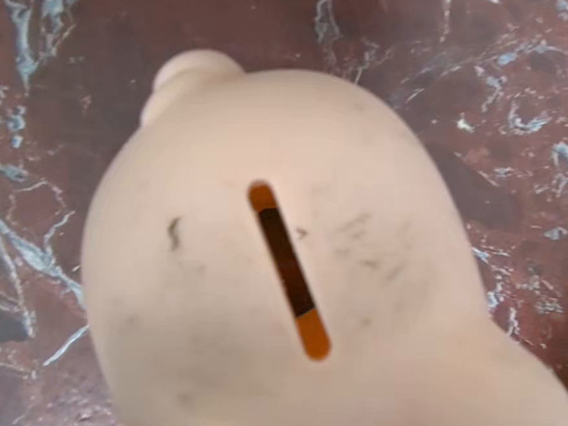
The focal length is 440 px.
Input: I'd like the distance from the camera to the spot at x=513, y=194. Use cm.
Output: Its depth is about 18.3 centimeters.
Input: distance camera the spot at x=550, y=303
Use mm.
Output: It's about 181 millimeters away.
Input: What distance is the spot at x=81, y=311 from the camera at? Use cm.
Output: Close to 17.4 centimeters.
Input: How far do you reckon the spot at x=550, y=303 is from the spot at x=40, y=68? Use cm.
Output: It comes to 22.7 centimeters.
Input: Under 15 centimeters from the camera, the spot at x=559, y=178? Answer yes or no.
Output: no
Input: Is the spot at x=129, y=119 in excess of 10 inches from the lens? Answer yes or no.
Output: no
